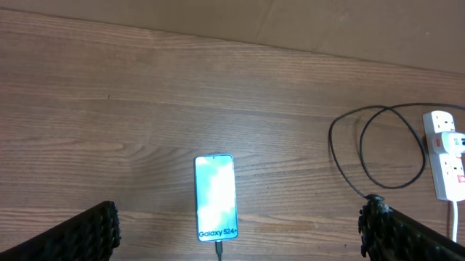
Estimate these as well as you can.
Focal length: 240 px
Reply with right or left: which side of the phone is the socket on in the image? right
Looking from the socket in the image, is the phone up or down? down
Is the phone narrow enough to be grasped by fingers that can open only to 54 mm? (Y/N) N
